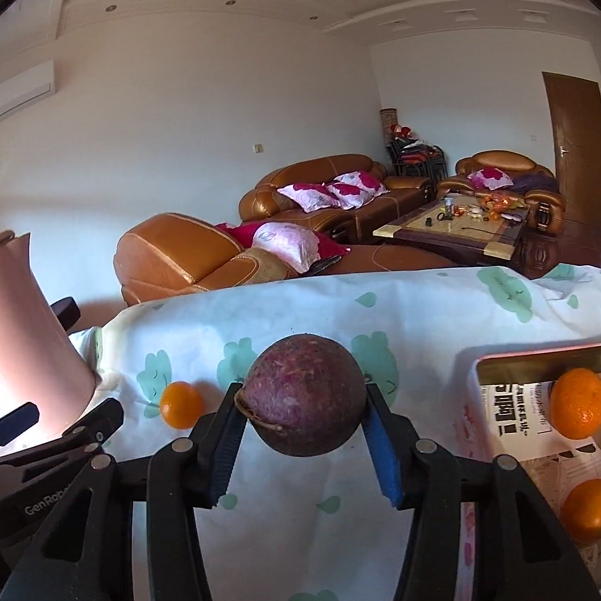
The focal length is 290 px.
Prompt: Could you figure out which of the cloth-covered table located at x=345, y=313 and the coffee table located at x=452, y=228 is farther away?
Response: The coffee table.

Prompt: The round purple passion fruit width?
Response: Roughly 2 in.

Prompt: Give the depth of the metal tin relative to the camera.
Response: Roughly 5 in.

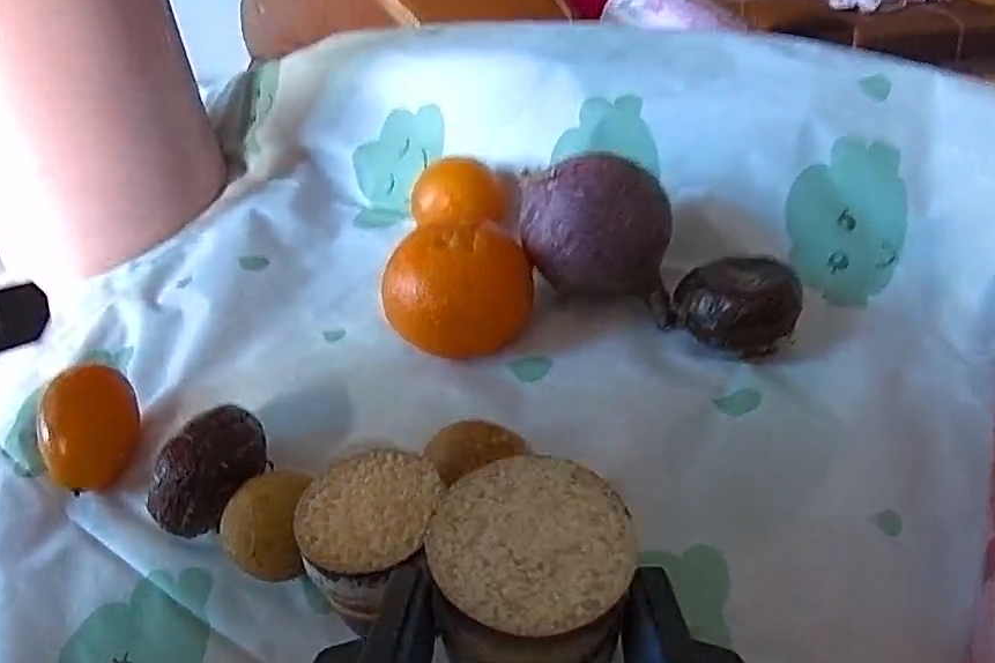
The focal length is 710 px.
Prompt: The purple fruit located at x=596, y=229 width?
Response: Roughly 2 in.

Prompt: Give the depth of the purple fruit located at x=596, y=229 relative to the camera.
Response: Roughly 8 in.

